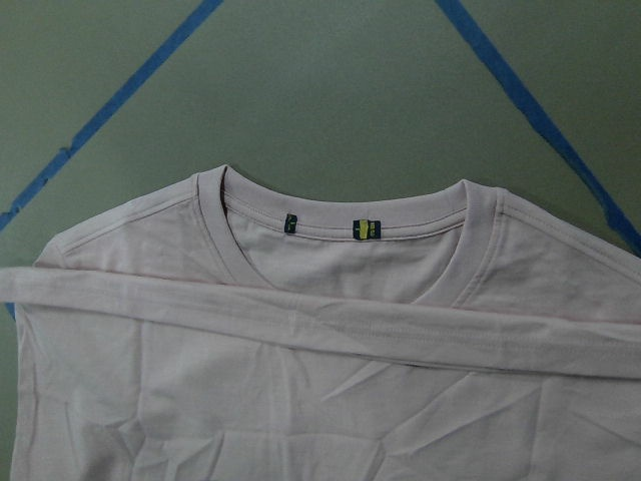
I need to know: is pixel (210,148) nearer the camera than pixel (53,462) is? Yes or no?
=> yes
Is pixel (295,16) less than 5 inches out from the lens? Yes or no?
=> no
depth of pixel (490,42)
No need to be exact.
=> It's about 10 inches away.
What is the distance between the camera and pixel (291,445)? No need to be exact.
=> Its depth is about 13 inches.
does pixel (4,256) sit further than 30 inches away from the lens
Yes or no?
=> no
Pixel (182,364) — depth? No need to be exact.
=> Roughly 13 inches.
